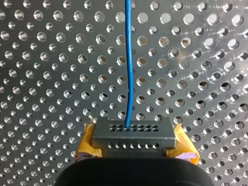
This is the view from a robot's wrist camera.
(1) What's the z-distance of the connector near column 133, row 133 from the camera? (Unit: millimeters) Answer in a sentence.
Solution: The connector near column 133, row 133 appears at a camera distance of 114mm.
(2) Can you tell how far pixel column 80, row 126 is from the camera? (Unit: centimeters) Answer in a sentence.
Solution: Seen from the camera, pixel column 80, row 126 lies at a depth of 26.8cm.
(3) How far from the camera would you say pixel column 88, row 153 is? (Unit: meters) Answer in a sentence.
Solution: Looking through the camera, pixel column 88, row 153 is about 0.113m away.
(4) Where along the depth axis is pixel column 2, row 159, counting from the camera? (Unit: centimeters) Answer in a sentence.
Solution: In camera coordinates, pixel column 2, row 159 has a depth of 31.4cm.
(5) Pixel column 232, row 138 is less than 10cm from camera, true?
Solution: no
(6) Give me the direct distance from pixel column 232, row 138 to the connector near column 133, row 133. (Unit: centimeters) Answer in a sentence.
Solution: The vector from pixel column 232, row 138 to the connector near column 133, row 133 has a length of 16.8cm.
